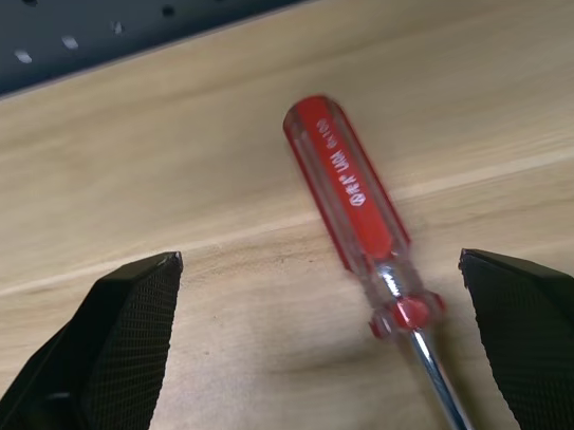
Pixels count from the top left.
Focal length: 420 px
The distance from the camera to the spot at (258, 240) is 0.154 m.
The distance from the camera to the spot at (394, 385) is 0.126 m.
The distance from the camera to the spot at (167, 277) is 0.095 m.
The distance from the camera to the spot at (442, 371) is 0.119 m.
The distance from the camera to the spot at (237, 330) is 0.143 m.
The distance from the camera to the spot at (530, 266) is 0.082 m.
